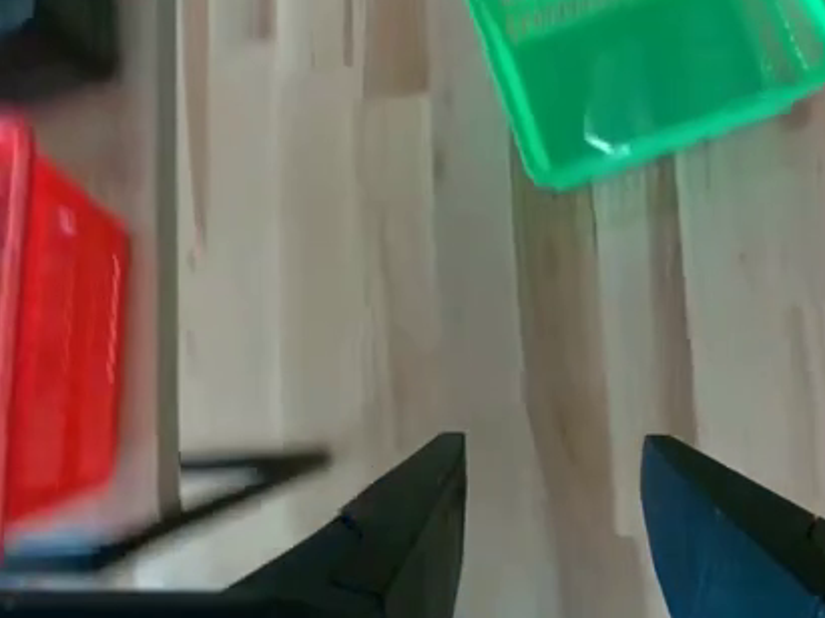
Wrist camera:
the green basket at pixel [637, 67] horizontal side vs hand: right
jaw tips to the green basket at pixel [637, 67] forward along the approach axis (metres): 0.293
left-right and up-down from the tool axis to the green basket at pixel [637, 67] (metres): 0.061 to the right and 0.082 up
